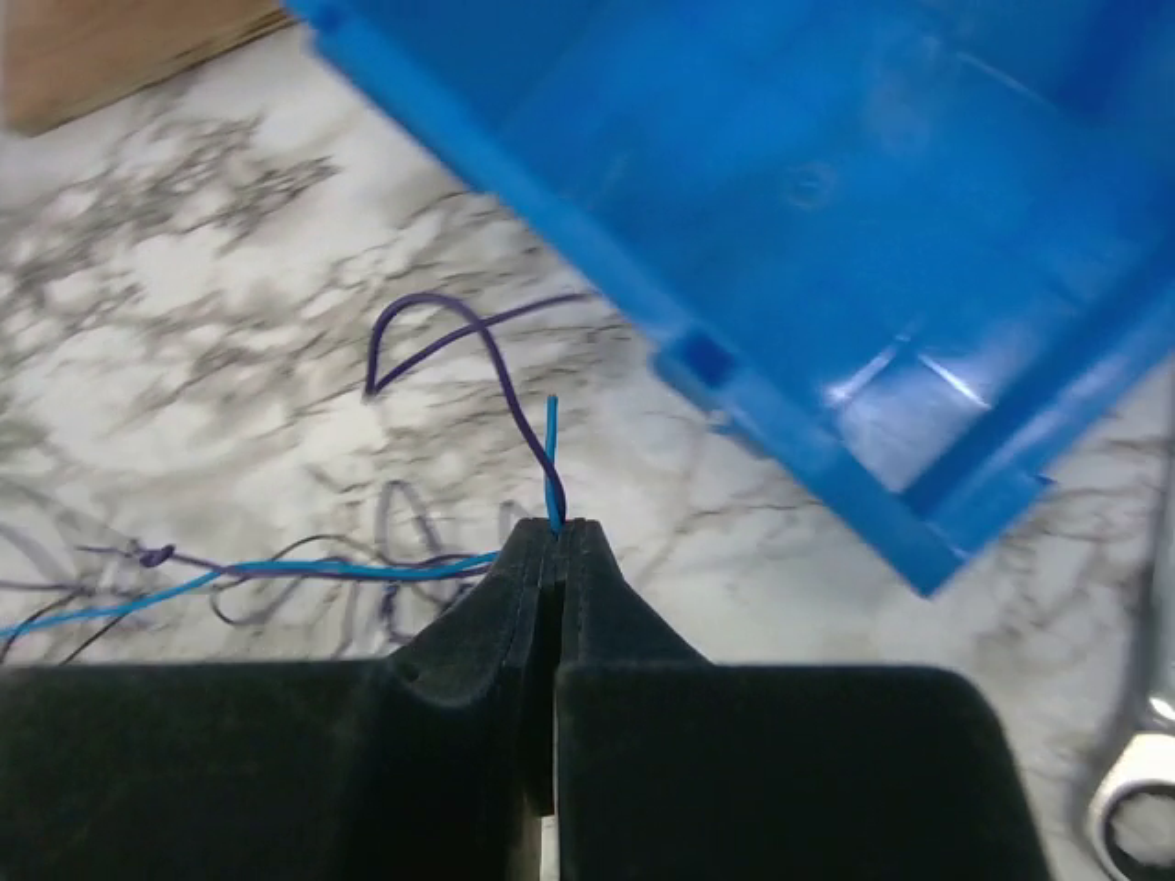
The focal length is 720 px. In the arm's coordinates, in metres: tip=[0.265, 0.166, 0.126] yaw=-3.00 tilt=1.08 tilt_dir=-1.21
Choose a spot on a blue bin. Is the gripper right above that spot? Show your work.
Blue bin: at (878, 221)
Going straight down, the gripper lands at: (690, 548)
Gap right in the picture ≈ 0.069 m
Gap up in the picture ≈ 0.105 m
Picture right, in the arm's axes = (cos(yaw), sin(yaw)) = (cos(-3.00), sin(-3.00)) = (-0.990, -0.141)
Picture up, in the arm's axes = (-sin(yaw), cos(yaw)) = (0.141, -0.990)
Move = gap right × picture right + gap up × picture up = 0.069 × (-0.990, -0.141) + 0.105 × (0.141, -0.990) = (-0.054, -0.114) m
Goal = tip + move = (0.265, 0.166) + (-0.054, -0.114) = (0.211, 0.052) m
Distance to move = √((-0.054)² + (-0.114)²) = 0.126 m
Lined up (within 0.02 m)? 0.126 ≥ 0.02, so no
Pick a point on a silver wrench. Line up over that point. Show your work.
Silver wrench: at (1131, 806)
Going straight down, the gripper lands at: (690, 548)
Gap right in the picture ≈ 0.121 m
Gap up in the picture ≈ -0.073 m
Picture right, in the arm's axes = (cos(yaw), sin(yaw)) = (cos(-3.00), sin(-3.00)) = (-0.990, -0.141)
Picture up, in the arm's axes = (-sin(yaw), cos(yaw)) = (0.141, -0.990)
Move = gap right × picture right + gap up × picture up = 0.121 × (-0.990, -0.141) + (-0.073) × (0.141, -0.990) = (-0.130, 0.055) m
Goal = tip + move = (0.265, 0.166) + (-0.130, 0.055) = (0.135, 0.221) m
Distance to move = √((-0.130)² + 0.055²) = 0.141 m
Lined up before the move (within 0.02 m)? 0.141 ≥ 0.02, so no
